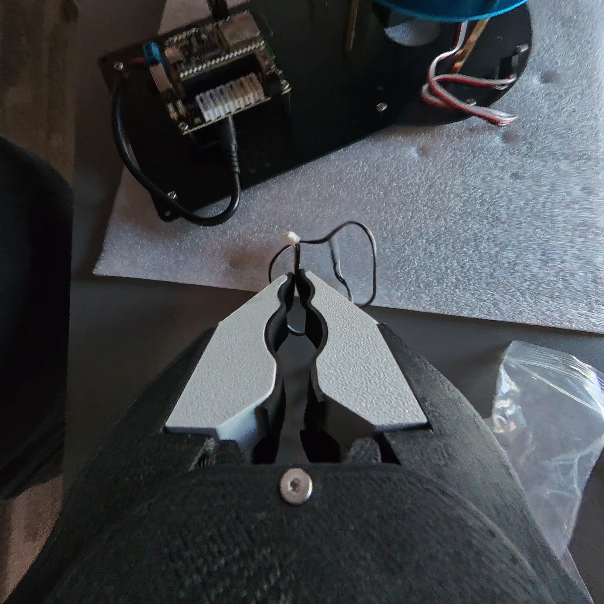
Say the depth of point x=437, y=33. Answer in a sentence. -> Measured from the camera, point x=437, y=33 is 7.1 inches away.
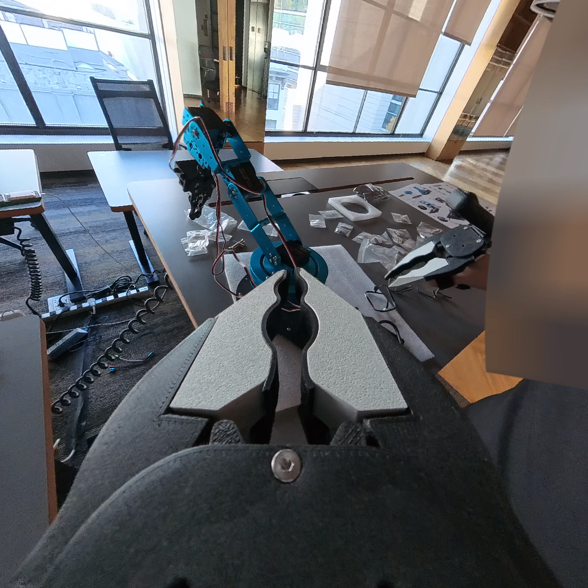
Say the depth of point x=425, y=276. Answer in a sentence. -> Measured from the camera, point x=425, y=276 is 16.3 inches away.
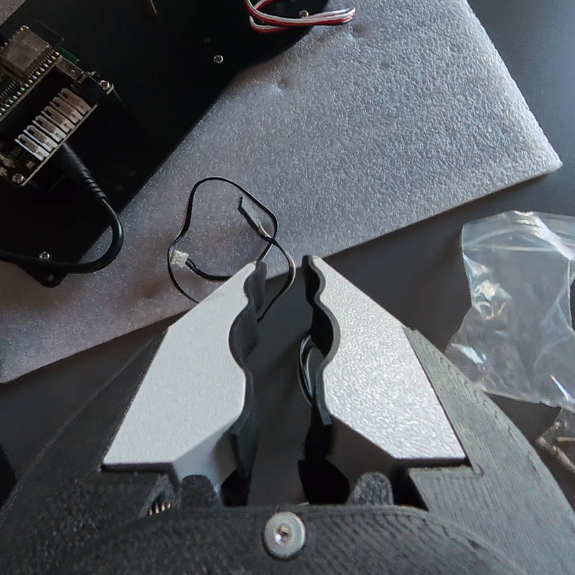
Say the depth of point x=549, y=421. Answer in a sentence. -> Measured from the camera, point x=549, y=421 is 6.6 inches away.
